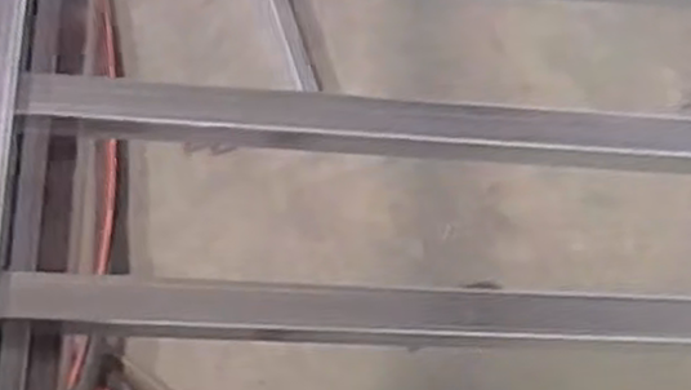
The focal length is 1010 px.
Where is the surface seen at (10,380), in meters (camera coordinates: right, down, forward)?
(-0.205, 0.114, 0.601)

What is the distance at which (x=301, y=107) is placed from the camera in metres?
0.658

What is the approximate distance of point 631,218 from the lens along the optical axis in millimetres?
1658

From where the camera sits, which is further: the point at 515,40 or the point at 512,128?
the point at 515,40

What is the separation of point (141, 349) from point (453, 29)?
0.821 meters

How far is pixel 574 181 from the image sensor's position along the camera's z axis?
167.0 cm

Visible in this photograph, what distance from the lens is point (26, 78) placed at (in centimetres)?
63.3

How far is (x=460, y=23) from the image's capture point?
184.3cm

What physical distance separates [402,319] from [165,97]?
0.206 meters

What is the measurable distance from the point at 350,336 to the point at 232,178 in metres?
1.018

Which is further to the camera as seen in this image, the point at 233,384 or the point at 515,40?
the point at 515,40

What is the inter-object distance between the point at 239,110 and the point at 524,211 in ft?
3.628

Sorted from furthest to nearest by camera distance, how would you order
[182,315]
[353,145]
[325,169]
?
1. [325,169]
2. [353,145]
3. [182,315]

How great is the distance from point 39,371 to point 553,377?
3.280ft

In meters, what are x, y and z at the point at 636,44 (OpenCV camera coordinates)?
(0.491, -0.253, 1.791)

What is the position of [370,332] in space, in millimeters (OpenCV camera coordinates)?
(15, 85, 622)

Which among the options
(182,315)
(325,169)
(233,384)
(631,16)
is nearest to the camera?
(182,315)

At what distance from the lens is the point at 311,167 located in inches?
63.66

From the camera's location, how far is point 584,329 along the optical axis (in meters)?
0.643

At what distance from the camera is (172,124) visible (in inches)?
25.54

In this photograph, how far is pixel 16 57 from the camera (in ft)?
2.070

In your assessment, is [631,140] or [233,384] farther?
[233,384]

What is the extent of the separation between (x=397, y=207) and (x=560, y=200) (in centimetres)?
26.2
